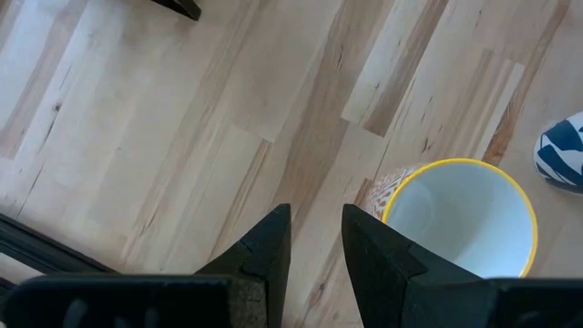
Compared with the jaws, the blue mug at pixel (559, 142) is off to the right.
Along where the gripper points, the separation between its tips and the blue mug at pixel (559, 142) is 12.7 cm.
